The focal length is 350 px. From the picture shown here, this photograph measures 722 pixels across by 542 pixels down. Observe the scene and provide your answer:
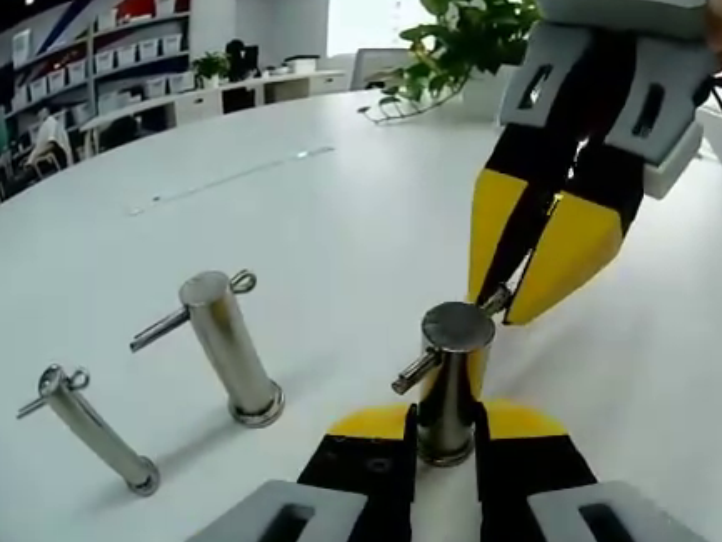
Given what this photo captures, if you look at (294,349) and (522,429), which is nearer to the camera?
(522,429)

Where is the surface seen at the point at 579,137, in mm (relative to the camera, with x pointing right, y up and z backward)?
(84, 53, -111)

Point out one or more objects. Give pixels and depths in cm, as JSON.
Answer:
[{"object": "leafy plant", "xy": [467, 27], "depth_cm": 55.7}]

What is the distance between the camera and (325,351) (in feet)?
0.56

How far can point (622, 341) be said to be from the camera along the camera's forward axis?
15.2 cm

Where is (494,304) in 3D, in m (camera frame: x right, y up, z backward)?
(0.044, -0.011, -0.111)

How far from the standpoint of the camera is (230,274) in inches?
9.15

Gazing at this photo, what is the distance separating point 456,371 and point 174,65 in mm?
5432

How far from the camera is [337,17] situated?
11.077 ft

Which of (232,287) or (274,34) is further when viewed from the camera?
(274,34)

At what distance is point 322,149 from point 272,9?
18.384 ft

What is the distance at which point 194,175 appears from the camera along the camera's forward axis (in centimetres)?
42.2

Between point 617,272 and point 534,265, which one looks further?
point 617,272

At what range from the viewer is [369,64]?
178.5 cm

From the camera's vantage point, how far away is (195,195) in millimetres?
360

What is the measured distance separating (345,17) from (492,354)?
4273 millimetres

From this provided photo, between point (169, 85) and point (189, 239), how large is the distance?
5.12 metres

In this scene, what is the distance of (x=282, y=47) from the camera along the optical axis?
4.41 meters
